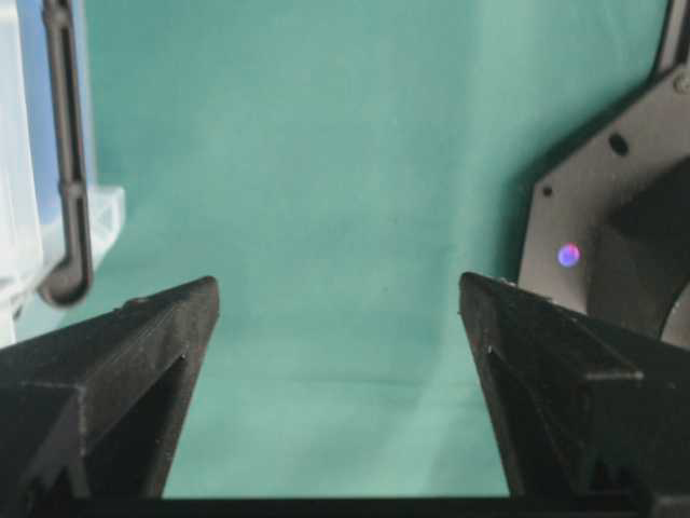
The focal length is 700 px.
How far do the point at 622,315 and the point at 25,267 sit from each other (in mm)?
287

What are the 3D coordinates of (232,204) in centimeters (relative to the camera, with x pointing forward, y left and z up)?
(36.9, 5.6, 3.4)

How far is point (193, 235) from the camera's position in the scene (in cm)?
37.5

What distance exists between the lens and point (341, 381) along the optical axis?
412 mm

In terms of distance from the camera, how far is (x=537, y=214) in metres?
0.356

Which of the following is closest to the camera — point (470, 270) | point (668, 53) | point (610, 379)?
point (610, 379)

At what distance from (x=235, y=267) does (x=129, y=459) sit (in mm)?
265

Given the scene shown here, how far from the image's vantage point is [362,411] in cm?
42.0

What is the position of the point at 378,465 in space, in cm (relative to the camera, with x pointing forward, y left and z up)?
(43.5, -2.5, -12.2)

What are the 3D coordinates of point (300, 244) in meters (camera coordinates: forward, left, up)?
(0.379, 0.021, 0.013)

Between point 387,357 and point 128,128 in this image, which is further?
point 387,357

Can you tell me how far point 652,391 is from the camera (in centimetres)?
8.9

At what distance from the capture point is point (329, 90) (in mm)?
348

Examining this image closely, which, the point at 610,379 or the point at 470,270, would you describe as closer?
the point at 610,379

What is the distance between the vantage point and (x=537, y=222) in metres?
0.358

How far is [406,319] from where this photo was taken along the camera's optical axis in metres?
0.397

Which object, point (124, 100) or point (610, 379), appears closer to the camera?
point (610, 379)

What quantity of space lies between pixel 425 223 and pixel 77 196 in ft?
0.602

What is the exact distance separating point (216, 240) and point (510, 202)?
0.158 meters

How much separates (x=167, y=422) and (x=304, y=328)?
0.870 ft

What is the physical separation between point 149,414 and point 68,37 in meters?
0.167

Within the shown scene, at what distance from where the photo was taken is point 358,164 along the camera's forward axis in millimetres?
363

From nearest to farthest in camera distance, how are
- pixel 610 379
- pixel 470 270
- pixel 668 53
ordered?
pixel 610 379 < pixel 668 53 < pixel 470 270
